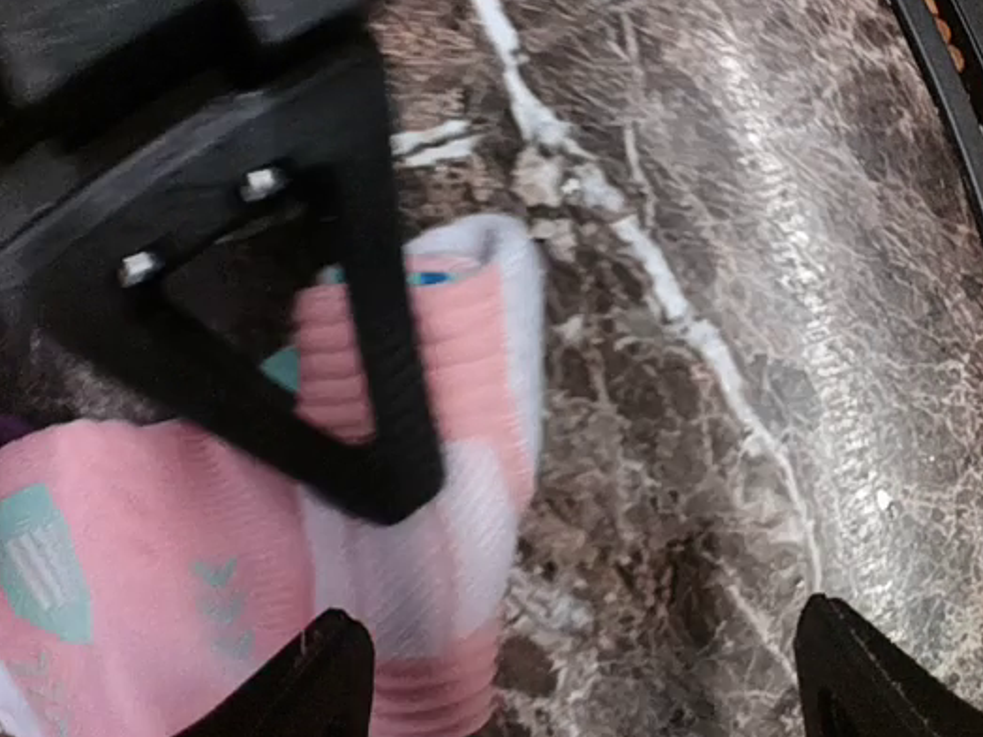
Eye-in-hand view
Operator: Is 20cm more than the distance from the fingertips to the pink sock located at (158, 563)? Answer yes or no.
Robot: yes
